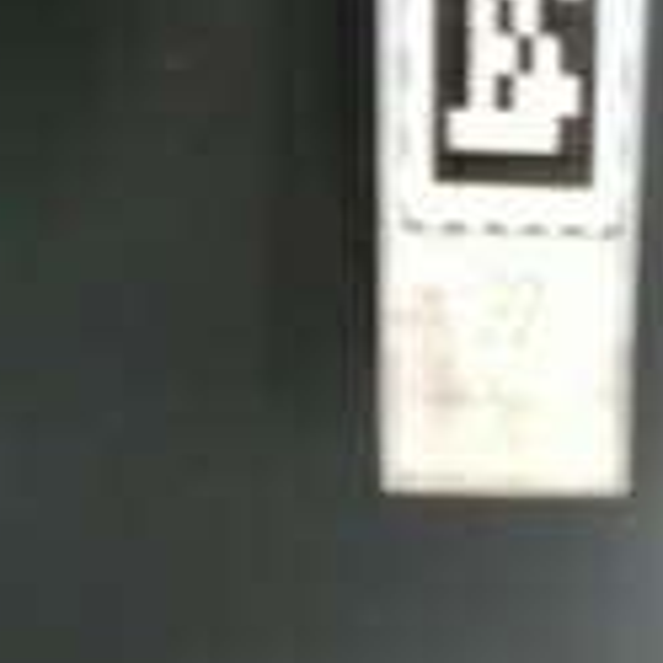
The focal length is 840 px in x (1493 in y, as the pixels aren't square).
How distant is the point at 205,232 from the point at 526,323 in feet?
0.176

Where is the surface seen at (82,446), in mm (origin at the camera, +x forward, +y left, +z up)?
(137, 38, -10)

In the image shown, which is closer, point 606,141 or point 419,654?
point 606,141

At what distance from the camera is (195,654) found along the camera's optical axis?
0.459 feet

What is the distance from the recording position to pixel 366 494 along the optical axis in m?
0.136

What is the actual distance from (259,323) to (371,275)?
1.8 cm

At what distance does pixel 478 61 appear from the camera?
100 millimetres

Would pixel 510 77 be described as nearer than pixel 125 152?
Yes

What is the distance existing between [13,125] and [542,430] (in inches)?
3.23

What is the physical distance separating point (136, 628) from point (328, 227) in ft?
0.157

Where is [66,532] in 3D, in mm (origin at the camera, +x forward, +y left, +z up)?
(138, 41, -18)

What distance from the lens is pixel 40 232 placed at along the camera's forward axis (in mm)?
134

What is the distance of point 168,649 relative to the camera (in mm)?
140

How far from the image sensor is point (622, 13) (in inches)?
3.89

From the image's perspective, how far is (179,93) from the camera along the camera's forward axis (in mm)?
131

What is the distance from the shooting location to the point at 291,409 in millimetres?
135

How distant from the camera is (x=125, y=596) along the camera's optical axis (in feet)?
0.457

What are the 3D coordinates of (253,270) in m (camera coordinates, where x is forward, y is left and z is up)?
(0.133, 0.012, 0.005)

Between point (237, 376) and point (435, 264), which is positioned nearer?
point (435, 264)
